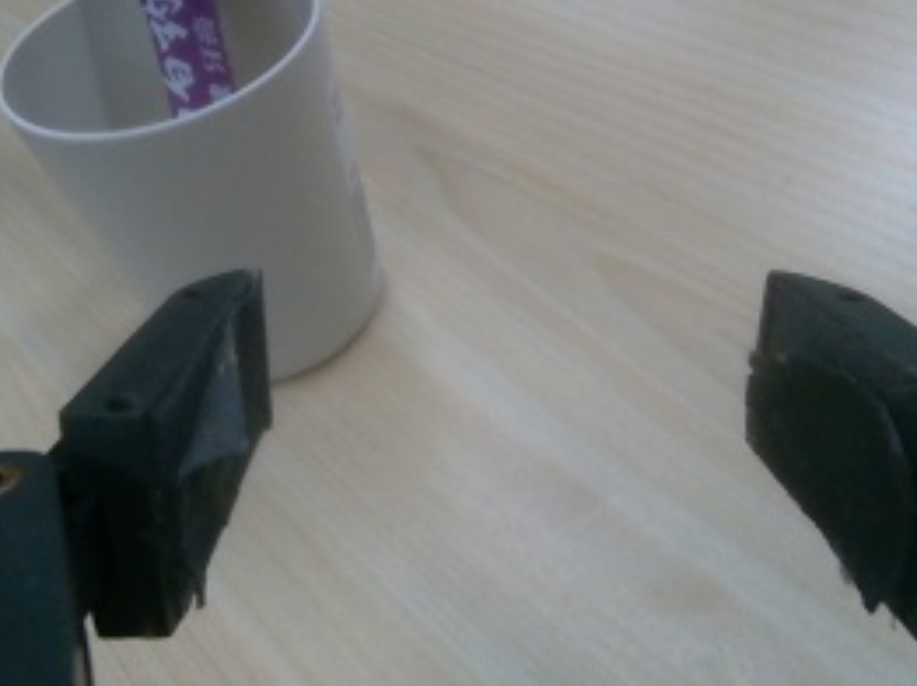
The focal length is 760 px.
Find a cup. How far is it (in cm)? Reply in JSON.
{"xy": [208, 197], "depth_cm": 17.0}
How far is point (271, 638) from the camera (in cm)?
17.7
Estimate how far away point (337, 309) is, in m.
0.219
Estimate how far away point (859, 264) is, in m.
0.226
